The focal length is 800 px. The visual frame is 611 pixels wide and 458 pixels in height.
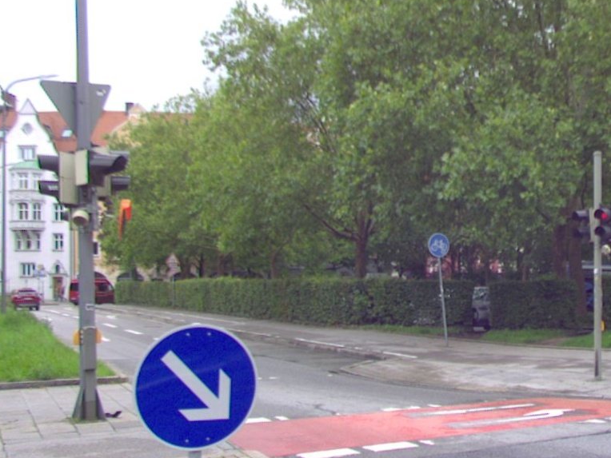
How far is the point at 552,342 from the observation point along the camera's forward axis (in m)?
20.9

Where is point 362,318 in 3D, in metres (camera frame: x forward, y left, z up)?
(28.96, -2.12, -3.15)

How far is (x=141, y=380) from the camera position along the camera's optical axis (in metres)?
14.9

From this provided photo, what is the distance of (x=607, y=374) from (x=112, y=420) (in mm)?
7991

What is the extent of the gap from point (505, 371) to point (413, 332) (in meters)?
11.3

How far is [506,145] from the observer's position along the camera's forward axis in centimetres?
1859

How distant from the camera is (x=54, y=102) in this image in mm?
9848

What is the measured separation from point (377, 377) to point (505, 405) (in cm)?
437

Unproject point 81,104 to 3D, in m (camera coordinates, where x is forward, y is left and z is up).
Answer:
(9.90, 2.48, 1.37)

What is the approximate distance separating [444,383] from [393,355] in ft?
18.6

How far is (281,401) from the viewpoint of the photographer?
38.1 ft

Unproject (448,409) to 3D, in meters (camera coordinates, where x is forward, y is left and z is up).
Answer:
(10.27, -1.88, -2.31)

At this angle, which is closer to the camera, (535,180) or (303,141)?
(535,180)

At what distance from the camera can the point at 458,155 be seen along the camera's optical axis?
17088 millimetres

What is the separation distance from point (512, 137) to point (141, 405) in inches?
403

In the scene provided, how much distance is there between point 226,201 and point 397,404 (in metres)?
23.0

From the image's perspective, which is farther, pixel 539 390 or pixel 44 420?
pixel 539 390

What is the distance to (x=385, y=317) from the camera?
91.2 ft

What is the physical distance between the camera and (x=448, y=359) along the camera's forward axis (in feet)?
58.5

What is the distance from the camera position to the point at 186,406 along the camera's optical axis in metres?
11.3

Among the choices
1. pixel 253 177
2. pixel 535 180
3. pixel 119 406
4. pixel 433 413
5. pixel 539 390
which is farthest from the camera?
pixel 253 177

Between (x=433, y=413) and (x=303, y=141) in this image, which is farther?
(x=303, y=141)

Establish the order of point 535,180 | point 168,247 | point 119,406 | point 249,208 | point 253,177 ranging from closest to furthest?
point 119,406
point 535,180
point 253,177
point 249,208
point 168,247
